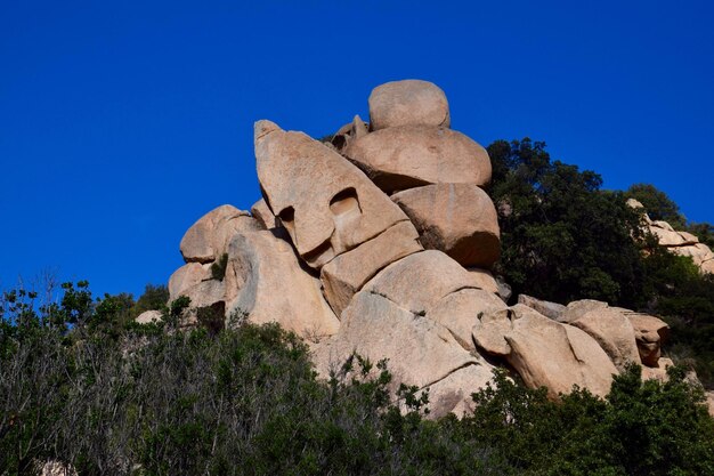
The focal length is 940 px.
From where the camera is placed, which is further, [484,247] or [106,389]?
[484,247]

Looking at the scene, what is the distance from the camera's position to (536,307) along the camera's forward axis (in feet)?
98.2

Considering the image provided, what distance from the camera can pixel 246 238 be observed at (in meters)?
31.8

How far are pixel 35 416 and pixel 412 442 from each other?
22.4ft

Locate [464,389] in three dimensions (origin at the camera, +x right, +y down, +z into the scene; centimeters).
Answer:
(271, 382, 2364)

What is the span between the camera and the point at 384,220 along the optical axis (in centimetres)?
3033

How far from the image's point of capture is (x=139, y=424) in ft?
55.3

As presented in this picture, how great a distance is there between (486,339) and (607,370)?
11.1ft

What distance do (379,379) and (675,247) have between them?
35084 millimetres

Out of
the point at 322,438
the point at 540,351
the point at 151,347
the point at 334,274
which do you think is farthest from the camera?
the point at 334,274

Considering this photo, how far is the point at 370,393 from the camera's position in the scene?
2073 cm

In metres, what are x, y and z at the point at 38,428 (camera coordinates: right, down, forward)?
(-4.89, 2.92, 14.38)

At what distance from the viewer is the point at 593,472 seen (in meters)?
17.4

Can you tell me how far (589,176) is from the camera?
39.7 metres

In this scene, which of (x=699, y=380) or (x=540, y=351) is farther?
(x=699, y=380)

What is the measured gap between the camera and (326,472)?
616 inches

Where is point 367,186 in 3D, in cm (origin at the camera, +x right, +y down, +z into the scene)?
(36, -169, 3095)

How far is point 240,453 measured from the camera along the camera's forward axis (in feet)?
51.2

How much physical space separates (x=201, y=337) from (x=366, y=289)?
7655 mm

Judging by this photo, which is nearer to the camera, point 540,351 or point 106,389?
point 106,389

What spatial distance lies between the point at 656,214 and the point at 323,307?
137 ft

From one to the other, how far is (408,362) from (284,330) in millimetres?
5124

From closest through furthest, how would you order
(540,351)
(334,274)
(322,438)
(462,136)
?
(322,438) < (540,351) < (334,274) < (462,136)
